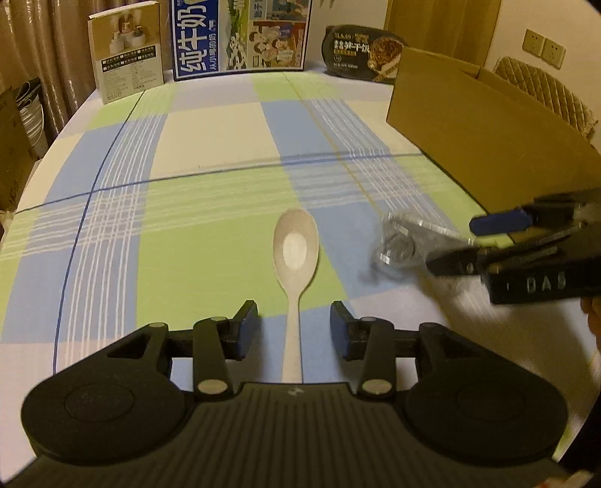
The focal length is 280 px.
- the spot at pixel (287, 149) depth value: 31.4cm
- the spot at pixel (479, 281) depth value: 20.7cm
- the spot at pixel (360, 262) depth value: 21.5cm
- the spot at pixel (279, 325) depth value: 17.4cm
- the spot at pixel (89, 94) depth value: 100.7cm
